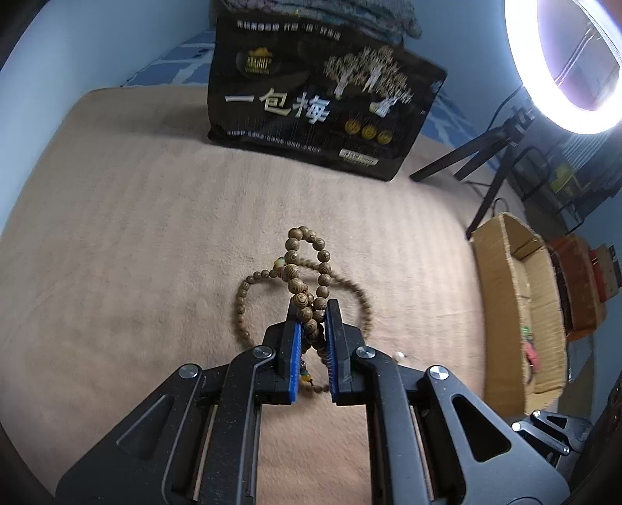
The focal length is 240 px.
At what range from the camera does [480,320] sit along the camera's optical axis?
0.750 ft

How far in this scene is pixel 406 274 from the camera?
229 mm

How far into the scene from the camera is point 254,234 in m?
0.205

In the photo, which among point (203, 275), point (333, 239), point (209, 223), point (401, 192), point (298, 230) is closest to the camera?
point (298, 230)

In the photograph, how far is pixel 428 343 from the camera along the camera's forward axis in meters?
0.200

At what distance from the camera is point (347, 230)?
0.235 m

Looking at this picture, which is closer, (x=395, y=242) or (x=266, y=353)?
(x=266, y=353)

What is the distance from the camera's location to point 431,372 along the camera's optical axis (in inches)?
2.54

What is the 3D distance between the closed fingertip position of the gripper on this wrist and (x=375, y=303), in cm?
9.5

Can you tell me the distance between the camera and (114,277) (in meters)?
0.148

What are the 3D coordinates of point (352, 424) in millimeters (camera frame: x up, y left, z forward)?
(-142, -32, 148)

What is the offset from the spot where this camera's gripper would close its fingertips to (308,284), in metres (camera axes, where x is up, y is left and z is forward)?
(0.003, 0.002, 0.065)

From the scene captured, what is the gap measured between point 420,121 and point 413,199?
10.4 cm

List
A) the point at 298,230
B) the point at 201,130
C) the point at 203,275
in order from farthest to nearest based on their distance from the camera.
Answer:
the point at 201,130, the point at 203,275, the point at 298,230

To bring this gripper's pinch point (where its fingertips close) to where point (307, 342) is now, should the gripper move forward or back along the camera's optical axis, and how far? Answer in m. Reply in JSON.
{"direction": "back", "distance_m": 0.019}

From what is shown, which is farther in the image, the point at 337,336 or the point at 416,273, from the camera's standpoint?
the point at 416,273

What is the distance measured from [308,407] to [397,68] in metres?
0.311

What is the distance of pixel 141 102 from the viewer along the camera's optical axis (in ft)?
0.791

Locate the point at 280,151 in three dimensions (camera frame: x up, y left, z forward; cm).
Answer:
(10.7, 3.6, 25.7)

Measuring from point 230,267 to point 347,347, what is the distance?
0.131 metres

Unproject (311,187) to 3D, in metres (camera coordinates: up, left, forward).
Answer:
(0.061, 0.000, 0.248)

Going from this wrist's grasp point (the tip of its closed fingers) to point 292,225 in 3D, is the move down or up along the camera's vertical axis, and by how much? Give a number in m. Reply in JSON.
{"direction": "up", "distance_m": 0.053}

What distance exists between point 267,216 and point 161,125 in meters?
0.195

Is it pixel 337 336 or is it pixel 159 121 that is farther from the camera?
pixel 159 121

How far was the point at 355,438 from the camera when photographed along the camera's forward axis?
0.468 ft

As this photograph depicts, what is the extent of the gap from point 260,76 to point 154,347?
25.7 centimetres

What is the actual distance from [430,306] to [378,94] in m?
0.226
